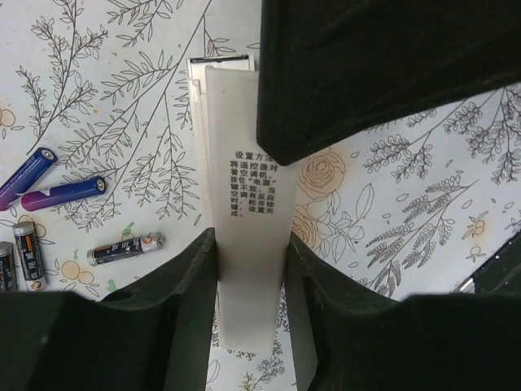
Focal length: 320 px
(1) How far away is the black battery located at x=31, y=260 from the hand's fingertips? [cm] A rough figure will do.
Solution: about 13 centimetres
